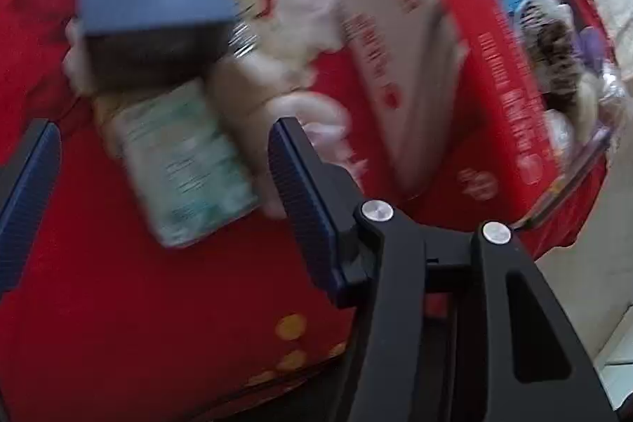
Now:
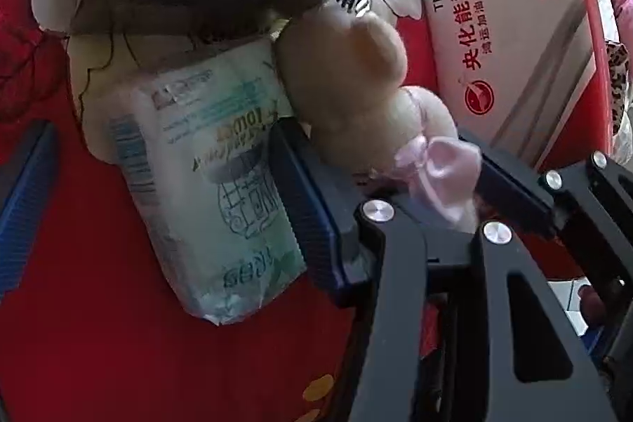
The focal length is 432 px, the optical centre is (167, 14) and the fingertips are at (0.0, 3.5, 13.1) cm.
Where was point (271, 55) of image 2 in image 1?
[201, 87]
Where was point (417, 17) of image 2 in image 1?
[337, 48]
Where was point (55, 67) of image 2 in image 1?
[86, 112]
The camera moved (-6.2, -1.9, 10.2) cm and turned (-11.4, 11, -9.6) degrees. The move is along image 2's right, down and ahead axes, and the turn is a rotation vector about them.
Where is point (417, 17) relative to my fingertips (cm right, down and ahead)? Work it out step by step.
Match in image 1: (337, 48)
Lens distortion: too large to triangulate
Estimated depth ≈ 18.0 cm
Right of the camera ≈ 11.8 cm
Down from the camera ≈ 0.1 cm
From the fingertips = (right, down, depth) − fingertips = (11.8, 0.1, 18.0) − (0.0, 3.5, 13.1) = (11.8, -3.4, 4.9) cm
Between the fingers? no
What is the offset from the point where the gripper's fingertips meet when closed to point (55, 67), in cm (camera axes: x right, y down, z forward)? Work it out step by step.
Match in image 1: (86, 112)
Lens distortion: small
With the camera's turn undone = (86, 112) rotated by (11.4, -11, 9.6) degrees = (-10, 5)
Shift in x = -10 − 55 = -65 px
Pixels from centre = -10 − 167 = -177 px
Depth = (focal length × move right − pixels from centre × move ahead) ÷ shift = (432 × (-6.2) − (-177) × 10.2) ÷ (-65) = (-2678.4 − (-1805.4)) ÷ (-65) = -873 ÷ (-65) = 13.4 cm
Right of the camera = (x − centre x) × depth ÷ focal length = (55 − 167) × 13.4 ÷ 432 = -3.5 cm
Down from the camera = (y − centre y) × depth ÷ focal length = (67 − 14) × 13.4 ÷ 432 = 1.6 cm
From the fingertips = (right, down, depth) − fingertips = (-3.5, 1.6, 13.4) − (0.0, 3.5, 13.1) = (-3.5, -1.9, 0.3) cm
Between the fingers? maybe
